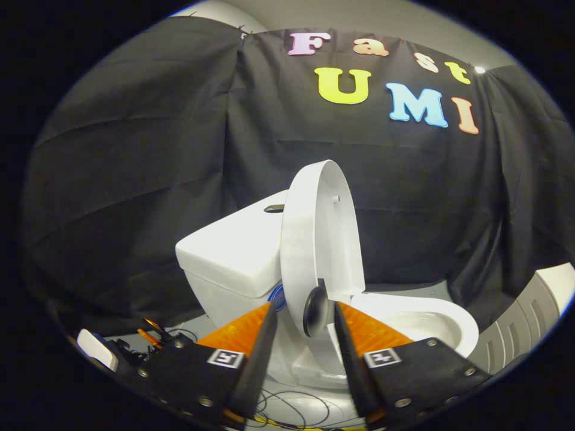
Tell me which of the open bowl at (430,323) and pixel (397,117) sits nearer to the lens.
The nearer one is the open bowl at (430,323).
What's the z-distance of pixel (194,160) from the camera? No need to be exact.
About 34 in from the camera.
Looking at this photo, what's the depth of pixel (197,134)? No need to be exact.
The camera is 33 in from pixel (197,134).
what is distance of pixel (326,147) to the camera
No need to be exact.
I'd say 38 in.
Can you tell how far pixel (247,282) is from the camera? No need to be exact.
Roughly 7 in from the viewpoint.
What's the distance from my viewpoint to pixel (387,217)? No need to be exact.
Depth: 40 in.
